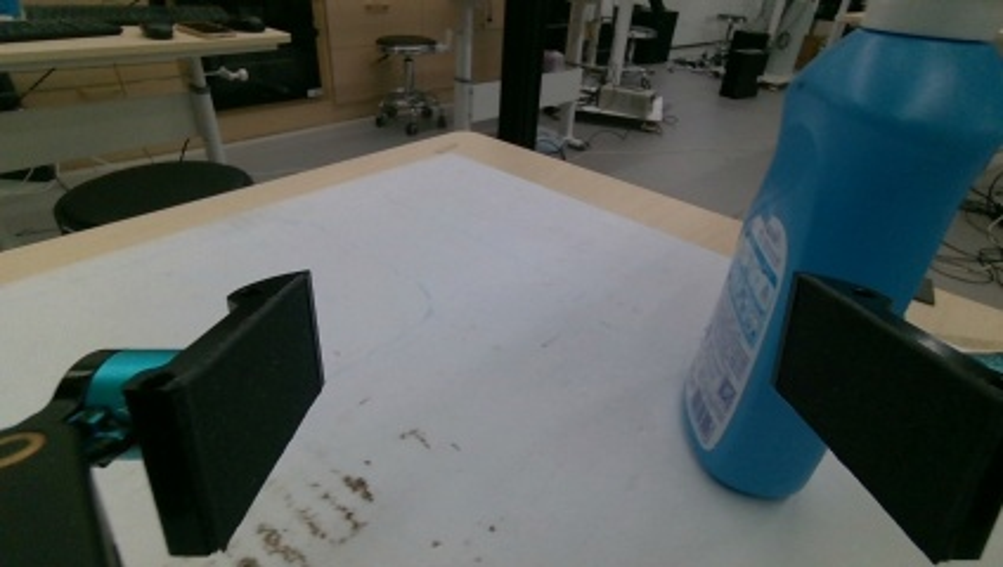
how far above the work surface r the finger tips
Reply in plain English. The drop is 116 mm.
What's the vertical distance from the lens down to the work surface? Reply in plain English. The camera is at 182 mm.
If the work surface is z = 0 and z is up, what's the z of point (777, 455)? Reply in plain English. It's 30 mm up.
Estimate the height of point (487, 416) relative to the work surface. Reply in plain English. It's 0 mm up.
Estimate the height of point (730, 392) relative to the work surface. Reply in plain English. Its height is 44 mm.
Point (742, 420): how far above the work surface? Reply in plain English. Its height is 39 mm.
